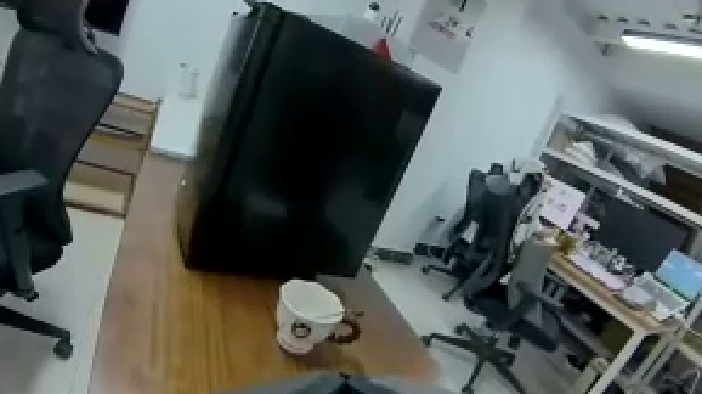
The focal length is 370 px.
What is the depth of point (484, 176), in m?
2.67
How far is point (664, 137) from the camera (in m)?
3.65
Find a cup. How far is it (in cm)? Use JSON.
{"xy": [312, 327], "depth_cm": 52.4}
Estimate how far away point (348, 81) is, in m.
0.61
